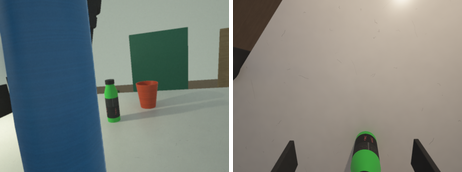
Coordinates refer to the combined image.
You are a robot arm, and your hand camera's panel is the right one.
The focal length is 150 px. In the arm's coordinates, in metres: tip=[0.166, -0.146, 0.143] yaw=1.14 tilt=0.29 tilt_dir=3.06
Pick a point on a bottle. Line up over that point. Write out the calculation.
Bottle: at (365, 154)
Where the gripper would land: (362, 104)
Gap right in the image: about 0.007 m
Gap up in the image: about -0.055 m
Image right, in the arm's axes = (cos(yaw), sin(yaw)) = (cos(1.14), sin(1.14)) = (0.418, 0.909)
Image up, in the arm's axes = (-sin(yaw), cos(yaw)) = (-0.909, 0.418)
Move = gap right * image right + gap up * image up = 0.007 * (0.418, 0.909) + (-0.055) * (-0.909, 0.418) = (0.053, -0.017) m
Target = tip + move = (0.166, -0.146) + (0.053, -0.017) = (0.219, -0.163) m
Distance to move = sqrt(0.053^2 + (-0.017)^2) = 0.056 m
Lined up before the move (within 0.02 m)? 0.056 >= 0.02, so no
